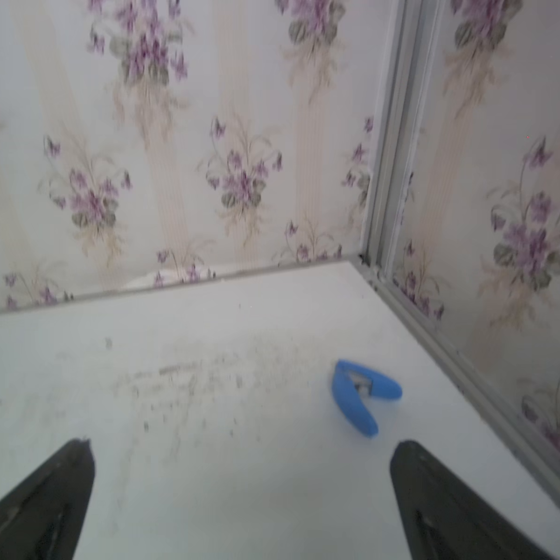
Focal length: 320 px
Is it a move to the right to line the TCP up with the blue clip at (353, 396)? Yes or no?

yes

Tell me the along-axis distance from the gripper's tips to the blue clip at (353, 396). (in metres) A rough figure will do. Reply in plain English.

0.14 meters from the fingertips.

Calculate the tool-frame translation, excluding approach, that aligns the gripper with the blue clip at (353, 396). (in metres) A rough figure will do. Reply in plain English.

Move the gripper 0.10 meters to the right and 0.12 meters down.

